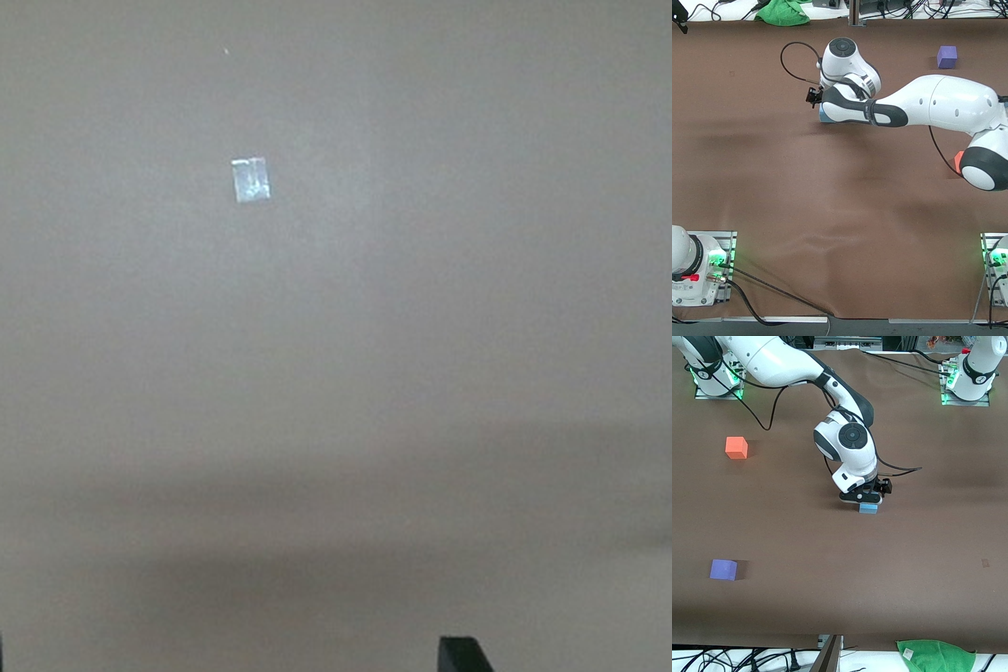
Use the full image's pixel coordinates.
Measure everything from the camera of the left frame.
### How far off is the surface at (16, 476) from whoever took this picture in cm?
54.0 cm

### Say the depth of the surface at (502, 189). In cm, please.
56.4 cm

### depth of the surface at (537, 349)
In cm, please.
57.1 cm

### How far is the surface at (311, 464) from the surface at (300, 526) in cm?
4.8 cm

